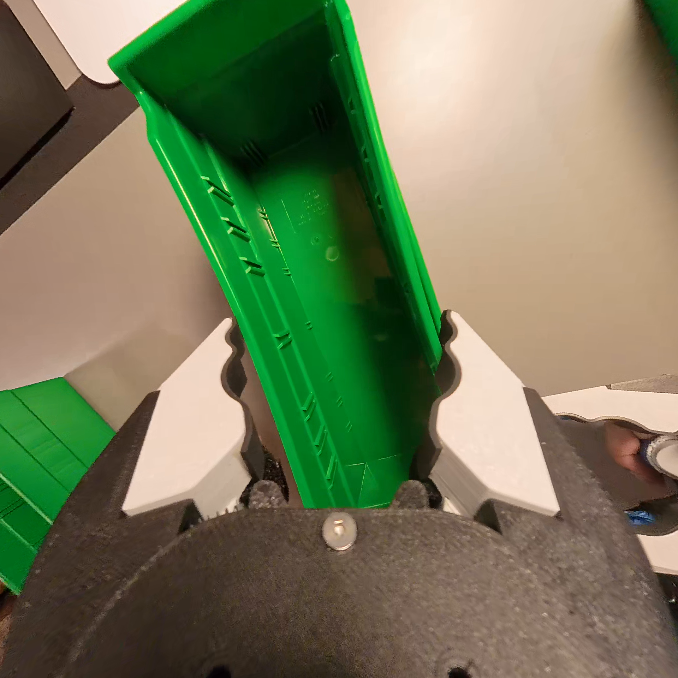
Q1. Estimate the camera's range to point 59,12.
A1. about 235 mm

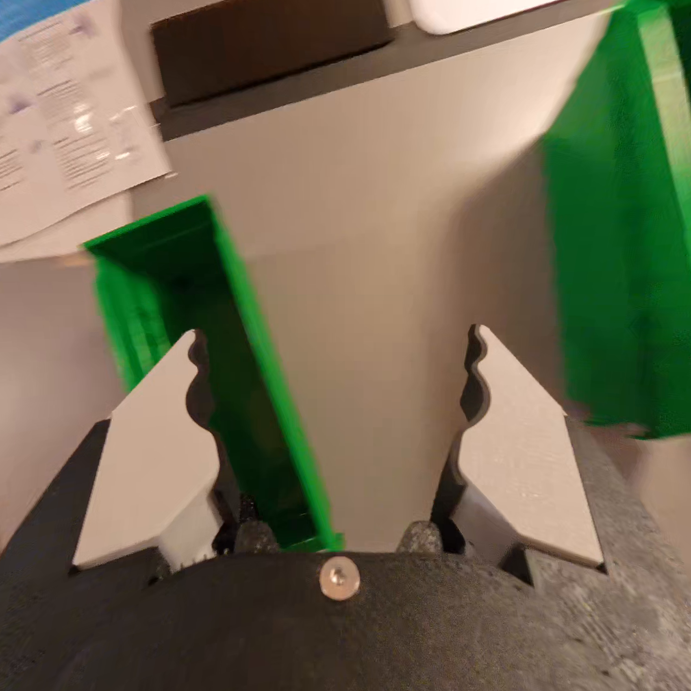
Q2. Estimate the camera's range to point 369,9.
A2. about 354 mm

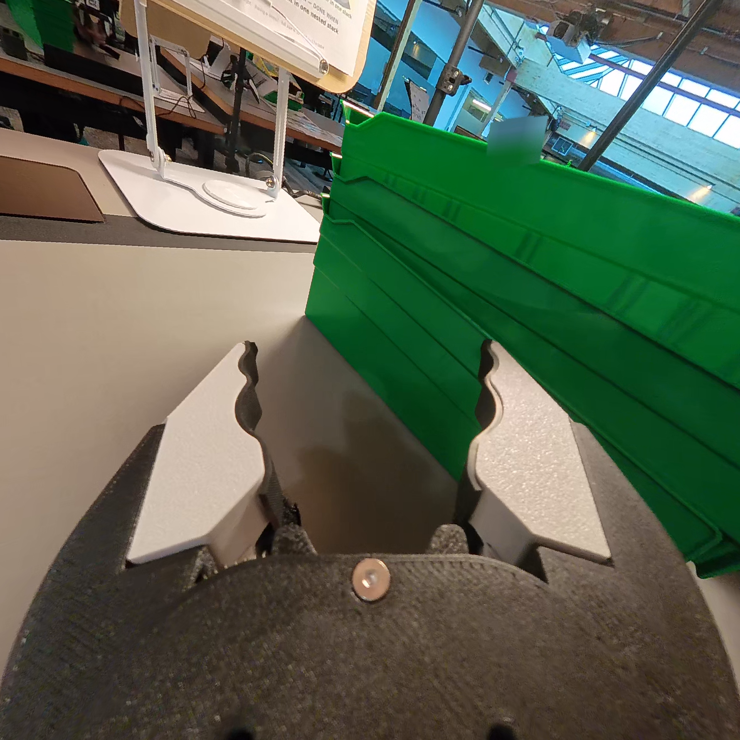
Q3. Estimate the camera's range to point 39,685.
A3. about 43 mm

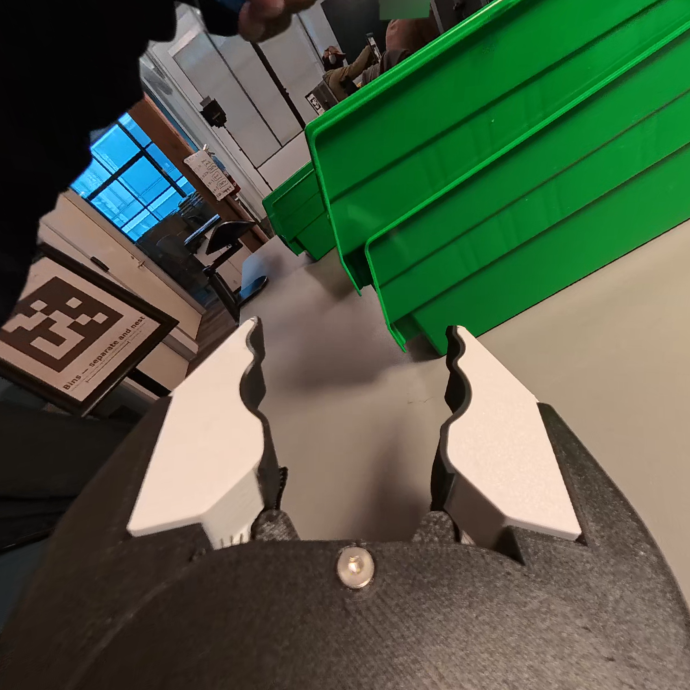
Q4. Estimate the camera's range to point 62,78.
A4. about 184 mm

